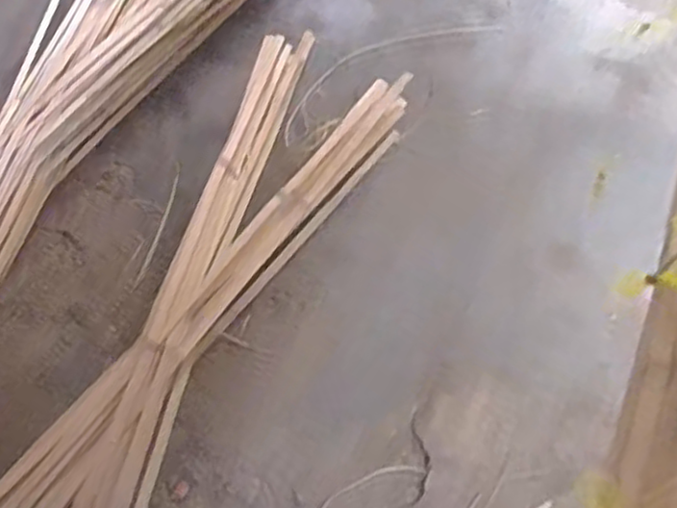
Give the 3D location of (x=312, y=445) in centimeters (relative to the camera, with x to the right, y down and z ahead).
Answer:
(-6.0, 35.5, 133.0)

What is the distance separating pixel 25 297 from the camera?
52.47 inches

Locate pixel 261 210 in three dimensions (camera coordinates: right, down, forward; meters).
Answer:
(-0.171, -0.094, 1.462)

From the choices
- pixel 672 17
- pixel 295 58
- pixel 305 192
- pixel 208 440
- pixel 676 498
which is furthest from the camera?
pixel 672 17

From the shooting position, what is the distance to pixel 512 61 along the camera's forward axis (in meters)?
1.771

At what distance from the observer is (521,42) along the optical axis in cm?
179.4

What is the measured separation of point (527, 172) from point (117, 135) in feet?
3.037

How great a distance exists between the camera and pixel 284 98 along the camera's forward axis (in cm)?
158.5

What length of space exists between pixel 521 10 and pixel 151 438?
4.497ft

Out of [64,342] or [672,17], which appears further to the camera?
[672,17]

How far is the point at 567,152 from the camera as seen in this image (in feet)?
5.490

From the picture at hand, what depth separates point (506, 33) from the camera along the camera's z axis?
180.2cm

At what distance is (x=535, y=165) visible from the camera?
1.663 m

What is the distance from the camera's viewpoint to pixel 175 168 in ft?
4.883

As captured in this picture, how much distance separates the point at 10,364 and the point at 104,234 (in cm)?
33.5

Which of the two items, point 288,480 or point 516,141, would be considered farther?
point 516,141

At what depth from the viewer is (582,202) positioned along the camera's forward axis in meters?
1.623

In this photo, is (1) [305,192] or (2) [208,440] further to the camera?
(1) [305,192]

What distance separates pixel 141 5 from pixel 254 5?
282mm

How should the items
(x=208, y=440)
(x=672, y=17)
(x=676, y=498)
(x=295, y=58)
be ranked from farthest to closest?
(x=672, y=17) > (x=295, y=58) > (x=208, y=440) > (x=676, y=498)

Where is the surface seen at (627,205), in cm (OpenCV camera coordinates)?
(58.0, -10.9, 161.7)

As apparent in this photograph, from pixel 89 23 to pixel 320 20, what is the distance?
0.572m

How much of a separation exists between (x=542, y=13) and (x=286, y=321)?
1043 mm
